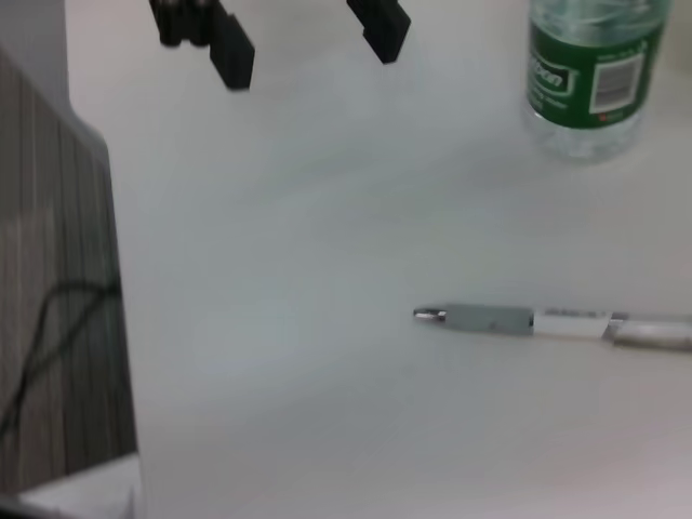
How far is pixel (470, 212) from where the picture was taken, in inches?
around 14 inches
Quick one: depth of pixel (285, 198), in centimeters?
around 38 centimeters
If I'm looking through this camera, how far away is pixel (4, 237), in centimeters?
around 148 centimeters
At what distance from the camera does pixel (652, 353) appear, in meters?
around 0.29 meters
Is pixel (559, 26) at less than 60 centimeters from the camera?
yes
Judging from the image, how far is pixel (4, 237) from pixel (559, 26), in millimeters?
around 1482 millimeters
